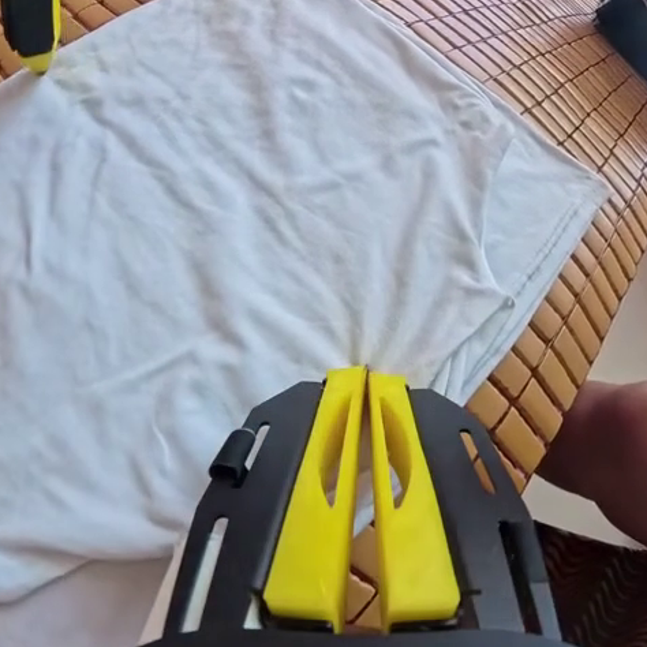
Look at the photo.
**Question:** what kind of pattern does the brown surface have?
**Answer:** it has a grid of small rectangular tiles with dark lines between them.

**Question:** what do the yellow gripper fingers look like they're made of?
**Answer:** plastic

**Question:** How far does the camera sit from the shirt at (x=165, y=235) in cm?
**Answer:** The camera is 16.6 cm from the shirt at (x=165, y=235).

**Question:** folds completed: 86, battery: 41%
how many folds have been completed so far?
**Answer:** 86 folds

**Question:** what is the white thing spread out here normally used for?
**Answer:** it's a piece of clothing, worn on the upper body.

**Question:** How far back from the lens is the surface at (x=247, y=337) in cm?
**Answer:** Maybe 16.0 cm.

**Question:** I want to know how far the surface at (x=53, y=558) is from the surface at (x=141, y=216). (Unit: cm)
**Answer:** About 15.3 cm apart.

